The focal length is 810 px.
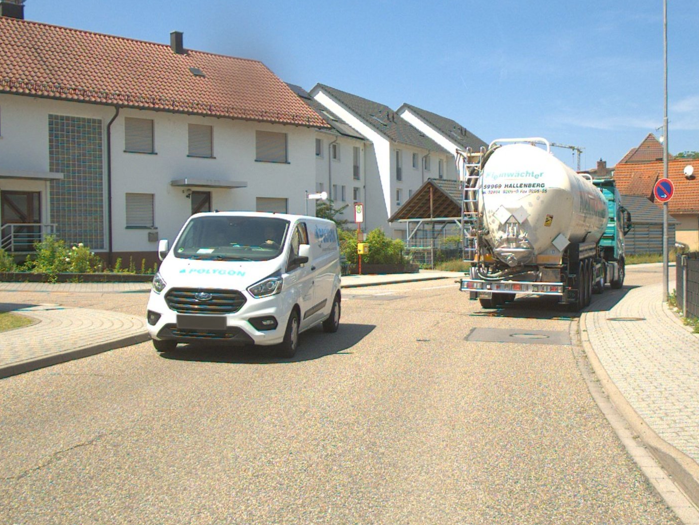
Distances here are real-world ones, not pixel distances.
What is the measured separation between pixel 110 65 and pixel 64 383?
26346 mm

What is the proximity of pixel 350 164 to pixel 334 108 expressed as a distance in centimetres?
527

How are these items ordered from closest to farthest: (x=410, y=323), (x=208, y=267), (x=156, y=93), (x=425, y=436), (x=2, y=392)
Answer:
(x=425, y=436), (x=2, y=392), (x=208, y=267), (x=410, y=323), (x=156, y=93)

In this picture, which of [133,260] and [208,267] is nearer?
[208,267]

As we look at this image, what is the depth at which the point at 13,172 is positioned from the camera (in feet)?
89.4

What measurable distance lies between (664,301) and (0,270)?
66.0 feet

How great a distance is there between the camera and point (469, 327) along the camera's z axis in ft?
51.2

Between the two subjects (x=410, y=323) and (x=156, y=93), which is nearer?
(x=410, y=323)

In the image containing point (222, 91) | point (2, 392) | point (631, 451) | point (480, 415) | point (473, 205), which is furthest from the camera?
point (222, 91)

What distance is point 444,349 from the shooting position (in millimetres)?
12241

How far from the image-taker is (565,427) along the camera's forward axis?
698 cm

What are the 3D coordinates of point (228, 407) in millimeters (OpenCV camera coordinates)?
(-1137, 1302, 7716)

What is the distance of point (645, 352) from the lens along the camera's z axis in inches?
443

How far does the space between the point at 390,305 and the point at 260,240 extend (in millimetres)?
7987

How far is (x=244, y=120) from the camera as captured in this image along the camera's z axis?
3362cm

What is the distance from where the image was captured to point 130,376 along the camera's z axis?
9.28 m

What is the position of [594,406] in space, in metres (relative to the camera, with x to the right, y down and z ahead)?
(2.44, 1.36, 7.89)

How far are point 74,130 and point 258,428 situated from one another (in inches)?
1009

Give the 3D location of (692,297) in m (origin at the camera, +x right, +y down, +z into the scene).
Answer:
(6.56, 0.65, 15.08)

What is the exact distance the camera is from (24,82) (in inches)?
1126

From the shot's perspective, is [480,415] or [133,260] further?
[133,260]

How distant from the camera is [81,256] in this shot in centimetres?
2705

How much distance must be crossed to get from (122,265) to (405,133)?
35280mm
